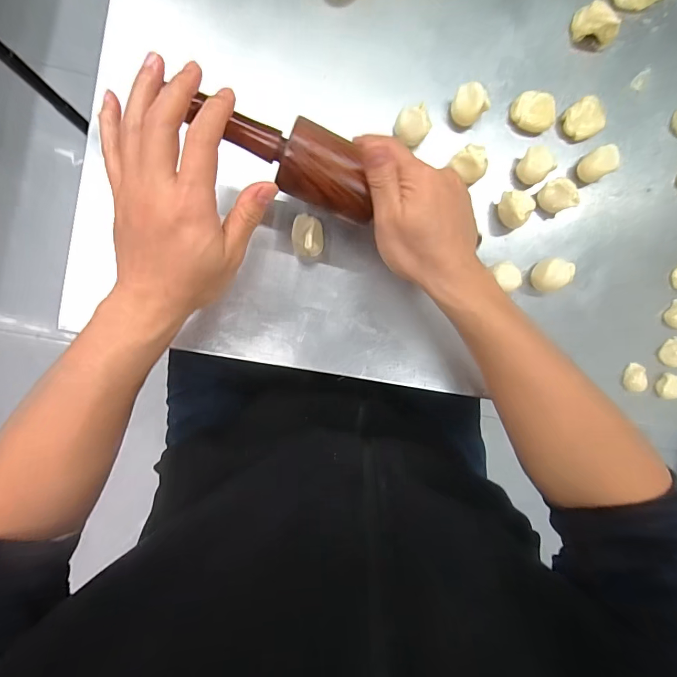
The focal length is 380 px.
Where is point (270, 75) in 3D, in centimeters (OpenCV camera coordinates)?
(-6.9, -26.6, 38.5)

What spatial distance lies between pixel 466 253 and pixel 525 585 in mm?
249

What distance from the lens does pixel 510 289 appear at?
15.17 inches

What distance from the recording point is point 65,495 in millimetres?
289

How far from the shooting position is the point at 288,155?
297 mm

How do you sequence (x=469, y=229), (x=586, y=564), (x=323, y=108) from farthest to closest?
1. (x=323, y=108)
2. (x=469, y=229)
3. (x=586, y=564)

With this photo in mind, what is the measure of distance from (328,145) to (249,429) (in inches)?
11.11

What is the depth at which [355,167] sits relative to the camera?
0.299m

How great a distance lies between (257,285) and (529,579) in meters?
0.337

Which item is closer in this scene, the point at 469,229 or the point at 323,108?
the point at 469,229

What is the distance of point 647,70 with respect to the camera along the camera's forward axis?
1.384 ft

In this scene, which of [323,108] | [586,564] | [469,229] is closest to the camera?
[586,564]

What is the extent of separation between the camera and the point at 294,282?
39.2cm

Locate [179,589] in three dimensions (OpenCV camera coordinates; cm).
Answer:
(-9.2, 14.5, 21.9)

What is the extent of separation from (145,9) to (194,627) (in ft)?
1.703

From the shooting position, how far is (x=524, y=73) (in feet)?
1.345

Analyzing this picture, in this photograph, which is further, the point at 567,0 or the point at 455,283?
the point at 567,0

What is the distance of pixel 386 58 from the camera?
0.397 m

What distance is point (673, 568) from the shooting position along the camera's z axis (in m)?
0.233

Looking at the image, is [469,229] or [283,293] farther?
[283,293]

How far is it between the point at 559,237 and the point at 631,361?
162 mm

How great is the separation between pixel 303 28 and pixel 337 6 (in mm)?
43

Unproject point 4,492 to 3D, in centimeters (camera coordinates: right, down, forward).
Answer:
(-23.0, 10.6, 26.3)
